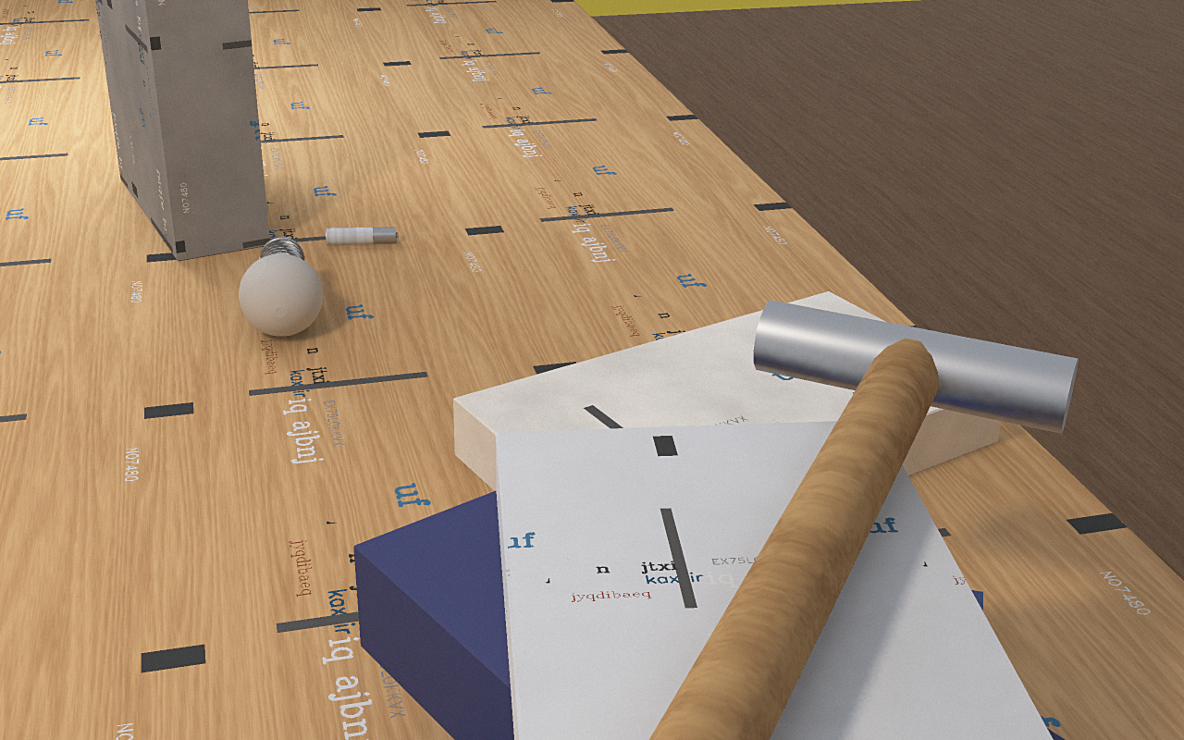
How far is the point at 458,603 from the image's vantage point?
1.491ft

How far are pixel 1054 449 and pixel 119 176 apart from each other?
6.298ft

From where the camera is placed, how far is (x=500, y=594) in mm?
459

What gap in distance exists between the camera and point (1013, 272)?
3232 mm

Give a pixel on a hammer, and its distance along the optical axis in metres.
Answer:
(844, 492), 0.423 metres

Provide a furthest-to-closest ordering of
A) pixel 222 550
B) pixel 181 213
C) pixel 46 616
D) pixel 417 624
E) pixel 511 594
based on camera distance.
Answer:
pixel 181 213, pixel 222 550, pixel 46 616, pixel 417 624, pixel 511 594

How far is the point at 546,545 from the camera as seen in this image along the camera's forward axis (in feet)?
1.44

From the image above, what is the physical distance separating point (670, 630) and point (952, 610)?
8.2 centimetres

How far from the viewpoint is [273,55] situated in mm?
1315

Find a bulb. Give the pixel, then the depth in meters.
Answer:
[280,289], 0.782 meters

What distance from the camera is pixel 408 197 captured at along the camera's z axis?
100.4 centimetres

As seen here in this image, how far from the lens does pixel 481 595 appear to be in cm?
45.9

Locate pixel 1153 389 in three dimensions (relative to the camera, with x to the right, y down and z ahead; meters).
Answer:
(1.062, 0.038, 2.749)

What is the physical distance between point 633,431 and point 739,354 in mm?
236

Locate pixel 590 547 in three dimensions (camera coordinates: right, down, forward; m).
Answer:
(0.000, 0.054, 0.440)

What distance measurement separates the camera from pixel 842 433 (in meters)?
0.46

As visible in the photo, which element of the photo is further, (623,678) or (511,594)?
(511,594)

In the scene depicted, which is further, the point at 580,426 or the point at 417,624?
the point at 580,426

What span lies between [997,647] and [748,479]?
4.12 inches
